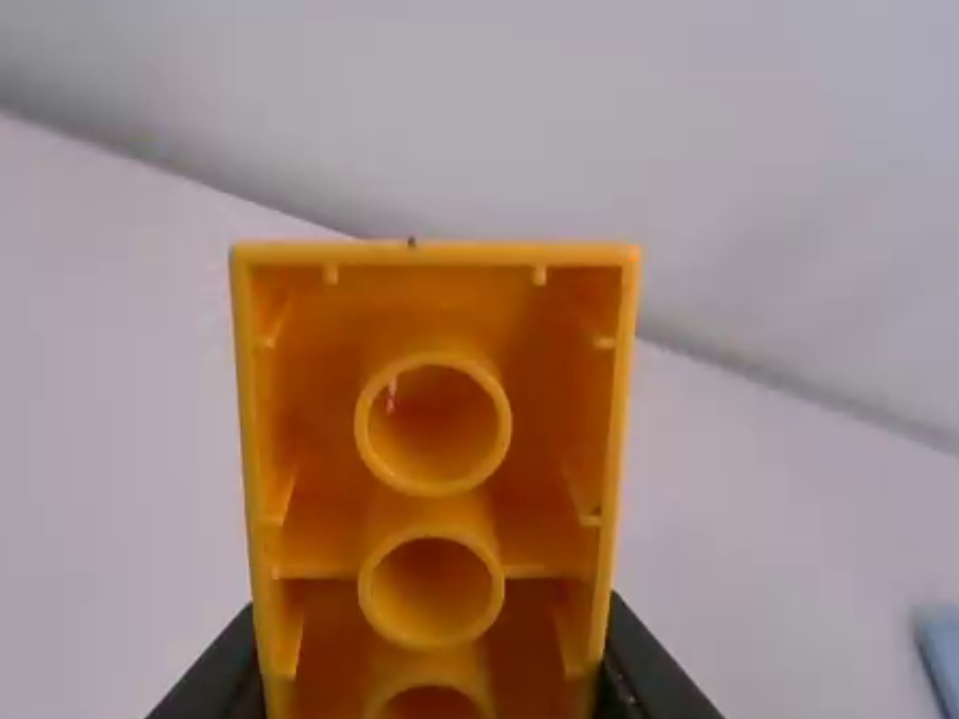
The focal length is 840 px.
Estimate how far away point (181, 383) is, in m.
0.390
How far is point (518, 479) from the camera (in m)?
0.079
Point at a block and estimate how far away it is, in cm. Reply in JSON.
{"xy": [432, 524], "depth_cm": 7.1}
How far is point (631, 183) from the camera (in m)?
0.508
